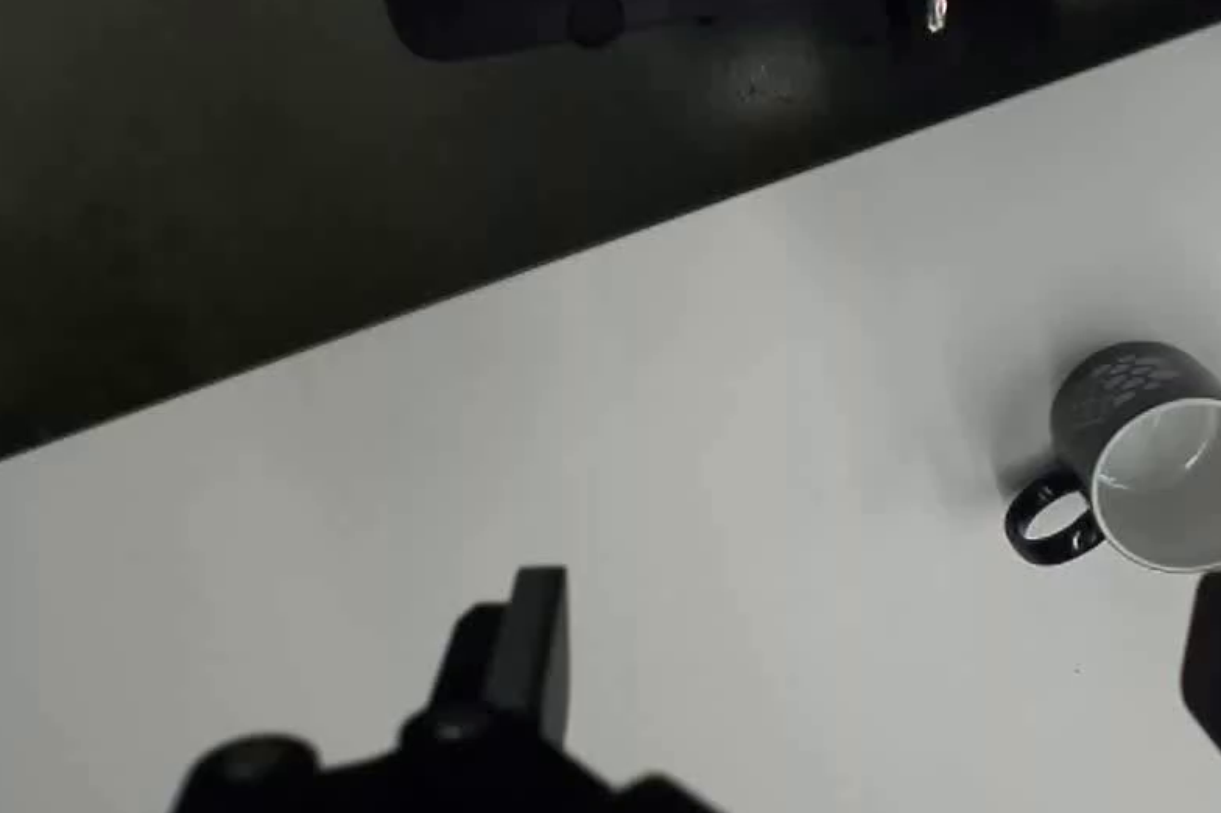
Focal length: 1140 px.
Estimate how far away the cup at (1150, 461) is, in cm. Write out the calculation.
Physical size ≈ 10.9 cm
Edge pixels: (1144, 564), (1157, 343)
Size in pixels = sqrt((1157 - 1144)^2 + (564 - 343)^2) = 221 px
Distance = focal length * physical size / size in pixels = 1140 * 10.9 / 221 = 56.2 cm
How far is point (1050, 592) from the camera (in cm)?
63.8
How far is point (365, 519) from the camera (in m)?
0.70
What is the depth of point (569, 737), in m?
0.73
